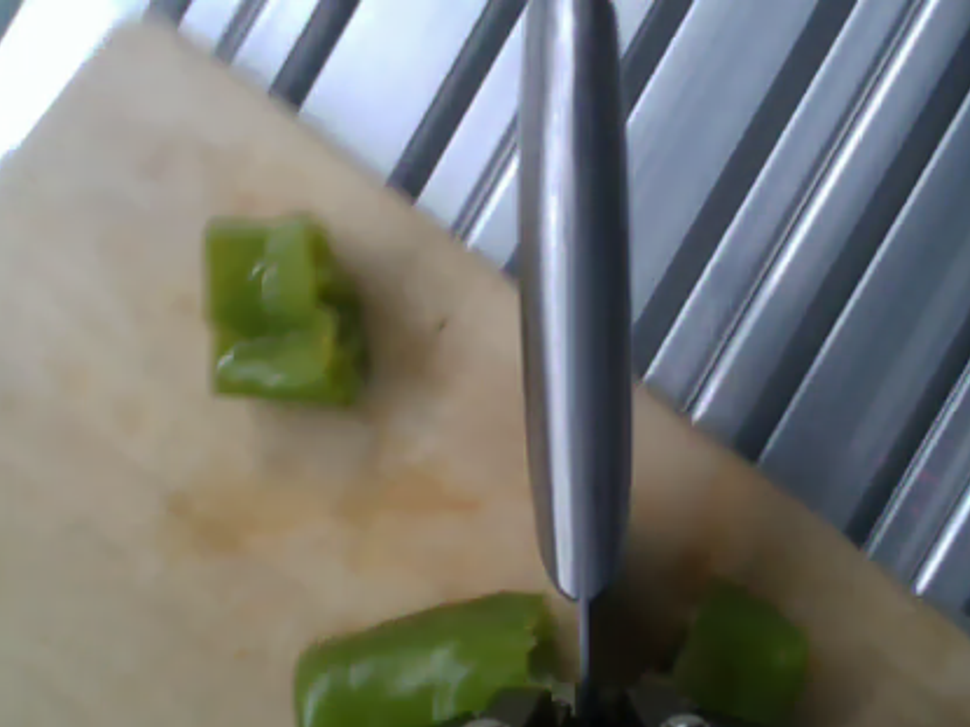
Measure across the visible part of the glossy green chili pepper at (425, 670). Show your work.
Actual span: about 6.0 cm
Edges: (297, 713), (552, 628)
Span in pixels = sqrt((552 - 297)^2 + (713 - 628)^2) = 269 px
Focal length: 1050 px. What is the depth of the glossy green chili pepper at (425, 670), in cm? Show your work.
Depth = focal length * actual span / span in pixels = 1050 * 6.0 / 269 = 23.4 cm
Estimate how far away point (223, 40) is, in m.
0.294
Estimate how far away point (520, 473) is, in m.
0.276
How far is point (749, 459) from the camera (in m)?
0.297
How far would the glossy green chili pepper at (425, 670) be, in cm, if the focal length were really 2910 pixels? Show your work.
Depth = focal length * actual span / span in pixels = 2910 * 6.0 / 269 = 64.9 cm
